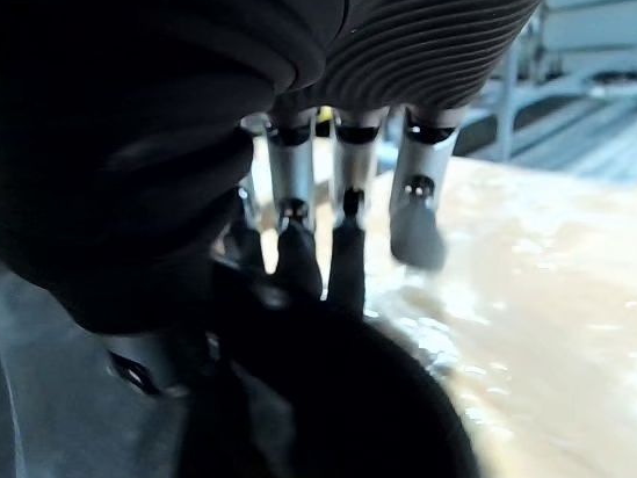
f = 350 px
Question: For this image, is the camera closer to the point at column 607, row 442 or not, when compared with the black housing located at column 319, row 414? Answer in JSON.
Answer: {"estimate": false}

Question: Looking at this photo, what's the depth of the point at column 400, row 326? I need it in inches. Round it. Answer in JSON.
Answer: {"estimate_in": 5}

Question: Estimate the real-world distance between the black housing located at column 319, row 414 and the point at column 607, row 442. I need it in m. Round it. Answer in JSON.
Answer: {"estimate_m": 0.10}

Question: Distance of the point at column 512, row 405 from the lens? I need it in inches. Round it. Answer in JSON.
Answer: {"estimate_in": 4}

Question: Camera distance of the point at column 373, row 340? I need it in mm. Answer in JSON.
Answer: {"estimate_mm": 75}

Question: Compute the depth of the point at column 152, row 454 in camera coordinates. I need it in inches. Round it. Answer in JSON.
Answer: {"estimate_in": 3}

